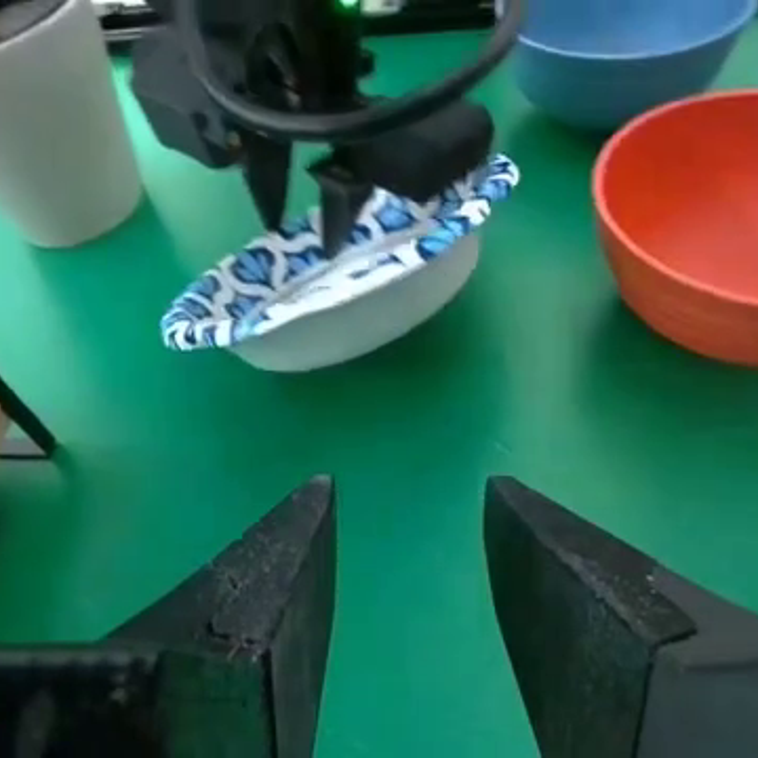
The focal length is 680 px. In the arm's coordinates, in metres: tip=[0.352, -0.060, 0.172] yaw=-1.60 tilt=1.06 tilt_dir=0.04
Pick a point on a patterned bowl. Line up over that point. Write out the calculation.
Patterned bowl: pixel (297, 308)
Spot straight below the gripper: below the picture
Gap right in the picture ~ -0.043 m
Gap up in the picture ~ 0.150 m
Picture right, in the arm's axes = (cos(yaw), sin(yaw)) = (cos(-1.60), sin(-1.60)) = (-0.029, -1.000)
Picture up, in the arm's axes = (-sin(yaw), cos(yaw)) = (1.000, -0.029)
Move = gap right * picture right + gap up * picture up = -0.043 * (-0.029, -1.000) + 0.150 * (1.000, -0.029) = (0.151, 0.039) m
New position = tip + move = (0.352, -0.060) + (0.151, 0.039) = (0.503, -0.021) m
Distance to move = sqrt(0.151**2 + 0.039**2) = 0.156 m
Lined up before the move (within 0.02 m)? 0.156 >= 0.02, so no
